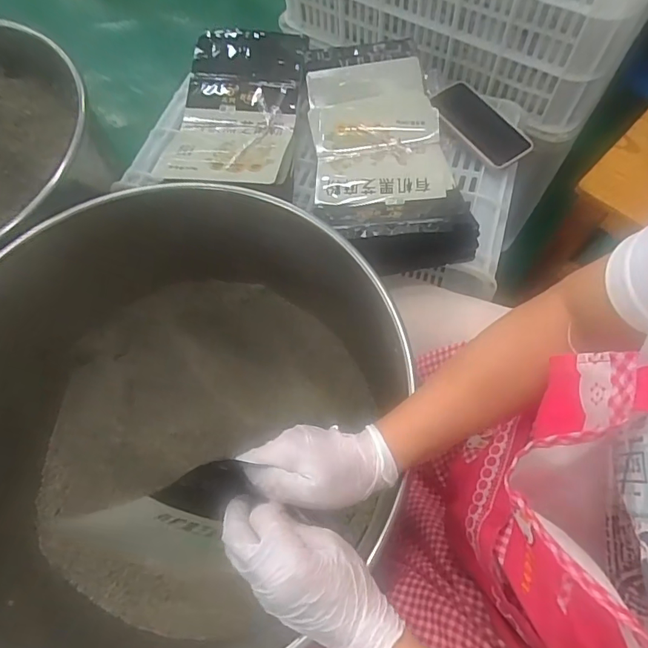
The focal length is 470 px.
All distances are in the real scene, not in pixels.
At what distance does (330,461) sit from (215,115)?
591 mm

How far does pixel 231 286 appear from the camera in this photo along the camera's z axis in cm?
76.3

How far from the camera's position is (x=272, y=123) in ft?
2.38

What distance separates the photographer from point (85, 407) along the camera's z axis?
28.57 inches

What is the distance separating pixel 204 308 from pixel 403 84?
46.9cm

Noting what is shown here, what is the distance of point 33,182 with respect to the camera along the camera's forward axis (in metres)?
0.72

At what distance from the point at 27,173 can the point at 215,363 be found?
407mm

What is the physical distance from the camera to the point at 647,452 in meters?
0.24

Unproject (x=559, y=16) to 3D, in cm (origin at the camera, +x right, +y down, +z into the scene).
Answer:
(32.0, -41.8, 63.7)

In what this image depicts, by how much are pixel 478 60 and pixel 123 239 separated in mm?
637

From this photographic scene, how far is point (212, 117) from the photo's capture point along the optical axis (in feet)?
2.40

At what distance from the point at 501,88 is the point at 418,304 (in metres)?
0.43

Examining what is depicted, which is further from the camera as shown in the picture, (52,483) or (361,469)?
(52,483)

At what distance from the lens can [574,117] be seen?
76.2 cm

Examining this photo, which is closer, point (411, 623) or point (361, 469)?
point (361, 469)

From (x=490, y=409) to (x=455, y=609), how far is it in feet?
0.67

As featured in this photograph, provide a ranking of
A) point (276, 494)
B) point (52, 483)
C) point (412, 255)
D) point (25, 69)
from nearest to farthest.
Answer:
point (276, 494) → point (412, 255) → point (52, 483) → point (25, 69)

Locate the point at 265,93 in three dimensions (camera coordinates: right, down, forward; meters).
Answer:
(-0.092, -0.362, 0.736)

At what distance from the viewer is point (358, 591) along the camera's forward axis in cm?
34.0

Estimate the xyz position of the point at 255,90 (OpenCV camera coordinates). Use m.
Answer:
(-0.110, -0.373, 0.750)

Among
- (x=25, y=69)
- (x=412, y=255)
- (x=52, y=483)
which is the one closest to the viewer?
(x=412, y=255)

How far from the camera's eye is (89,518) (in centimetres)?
65.1
